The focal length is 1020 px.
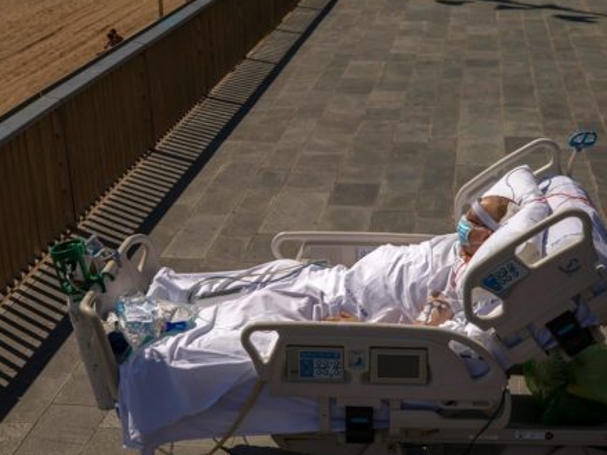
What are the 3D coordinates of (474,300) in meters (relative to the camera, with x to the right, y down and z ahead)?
(0.77, 0.33, 4.58)

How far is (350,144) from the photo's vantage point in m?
9.57

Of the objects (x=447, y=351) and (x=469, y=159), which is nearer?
(x=447, y=351)

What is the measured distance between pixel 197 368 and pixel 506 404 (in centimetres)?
128

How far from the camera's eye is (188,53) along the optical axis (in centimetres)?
1060

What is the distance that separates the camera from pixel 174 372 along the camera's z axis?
13.9ft

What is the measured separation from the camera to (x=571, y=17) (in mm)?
14947

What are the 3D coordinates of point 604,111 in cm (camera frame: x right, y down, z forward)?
(308, -119, 1029)

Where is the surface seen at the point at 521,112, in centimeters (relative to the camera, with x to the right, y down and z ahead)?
(224, -118, 1033)

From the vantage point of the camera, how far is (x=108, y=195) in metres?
8.45

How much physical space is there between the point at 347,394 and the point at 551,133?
600 cm

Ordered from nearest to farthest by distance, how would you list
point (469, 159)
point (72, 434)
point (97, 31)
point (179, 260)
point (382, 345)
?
1. point (382, 345)
2. point (72, 434)
3. point (179, 260)
4. point (469, 159)
5. point (97, 31)

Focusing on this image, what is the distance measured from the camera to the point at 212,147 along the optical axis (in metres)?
9.72

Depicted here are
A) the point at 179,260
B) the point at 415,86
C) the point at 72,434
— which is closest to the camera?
the point at 72,434

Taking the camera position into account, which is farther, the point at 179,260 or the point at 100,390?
the point at 179,260

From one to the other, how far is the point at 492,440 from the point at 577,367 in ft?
1.54

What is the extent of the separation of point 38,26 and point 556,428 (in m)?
21.3

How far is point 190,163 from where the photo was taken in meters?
9.28

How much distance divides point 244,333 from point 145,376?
0.52m

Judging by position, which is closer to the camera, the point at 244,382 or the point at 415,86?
the point at 244,382

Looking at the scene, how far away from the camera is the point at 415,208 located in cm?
793

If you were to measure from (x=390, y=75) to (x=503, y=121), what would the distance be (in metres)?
2.32

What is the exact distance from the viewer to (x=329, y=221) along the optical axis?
7.73m
